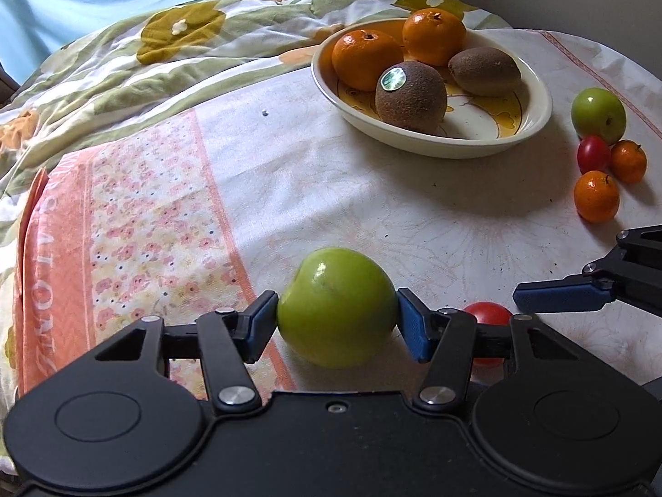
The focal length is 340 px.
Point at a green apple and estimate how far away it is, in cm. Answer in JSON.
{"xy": [338, 308], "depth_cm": 12.1}
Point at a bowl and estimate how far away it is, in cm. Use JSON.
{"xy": [478, 126], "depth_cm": 24.4}
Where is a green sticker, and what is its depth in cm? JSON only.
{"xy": [394, 79], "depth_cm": 21.7}
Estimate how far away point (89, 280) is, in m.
0.186
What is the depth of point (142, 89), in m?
0.611
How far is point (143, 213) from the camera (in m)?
0.216
